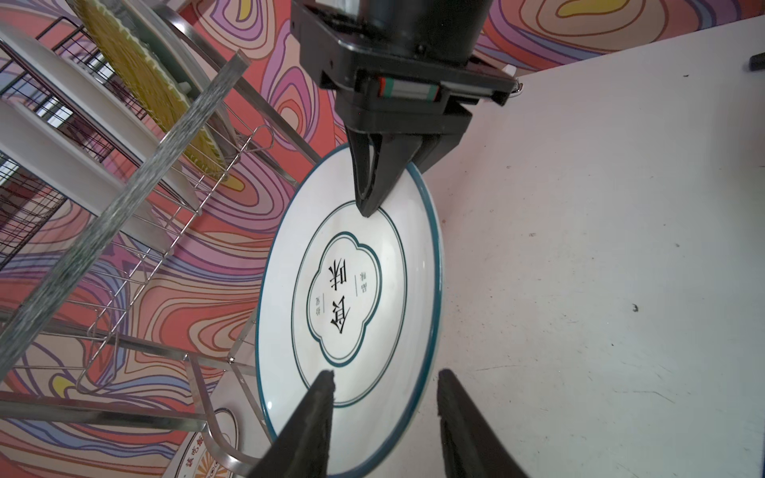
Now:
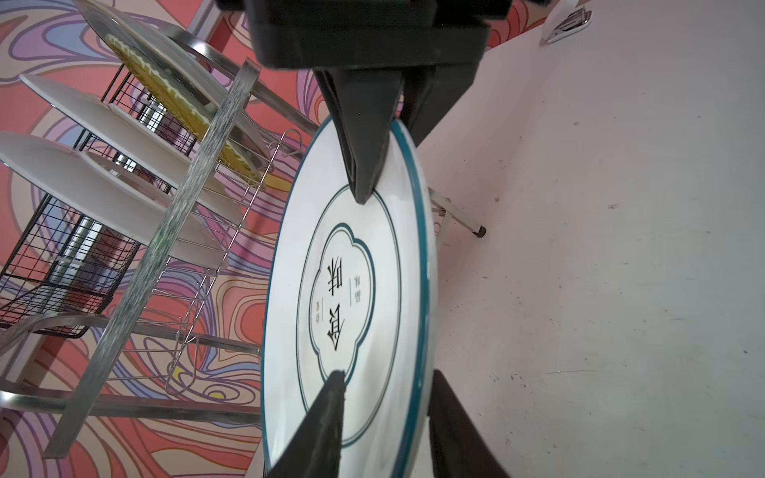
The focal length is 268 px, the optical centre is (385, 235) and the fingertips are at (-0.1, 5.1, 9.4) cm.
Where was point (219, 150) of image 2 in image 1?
[197, 129]
